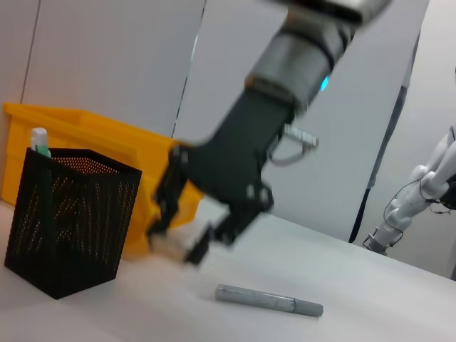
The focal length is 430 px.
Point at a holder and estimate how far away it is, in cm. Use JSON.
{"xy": [68, 228], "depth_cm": 34.9}
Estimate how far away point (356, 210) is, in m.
0.820
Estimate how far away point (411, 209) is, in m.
1.786
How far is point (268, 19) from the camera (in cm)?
82.9
